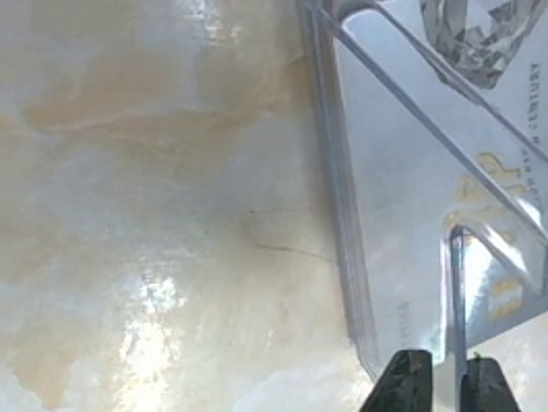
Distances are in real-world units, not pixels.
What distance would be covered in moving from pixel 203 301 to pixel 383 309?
3.8 centimetres

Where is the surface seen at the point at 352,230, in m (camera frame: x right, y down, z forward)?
(0.015, 0.005, 0.164)

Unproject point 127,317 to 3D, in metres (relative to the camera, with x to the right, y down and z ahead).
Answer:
(-0.024, 0.019, 0.157)

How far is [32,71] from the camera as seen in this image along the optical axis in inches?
4.94

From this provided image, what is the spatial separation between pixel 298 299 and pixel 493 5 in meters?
0.066

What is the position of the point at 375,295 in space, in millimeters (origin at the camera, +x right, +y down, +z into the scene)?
(20, 18, 175)

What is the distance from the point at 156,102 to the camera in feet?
0.444

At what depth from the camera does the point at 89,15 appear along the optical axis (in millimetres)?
124

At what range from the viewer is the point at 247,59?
137 mm

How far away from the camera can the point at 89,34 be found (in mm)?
125

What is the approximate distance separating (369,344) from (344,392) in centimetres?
1.7

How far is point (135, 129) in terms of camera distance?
13.7 centimetres

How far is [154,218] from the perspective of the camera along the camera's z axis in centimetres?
14.8

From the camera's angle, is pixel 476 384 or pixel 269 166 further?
pixel 269 166

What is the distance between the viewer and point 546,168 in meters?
0.170

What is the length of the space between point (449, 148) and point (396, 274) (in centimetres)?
2.9

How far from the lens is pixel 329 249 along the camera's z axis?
0.552 ft

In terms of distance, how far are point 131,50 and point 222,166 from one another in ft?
0.084
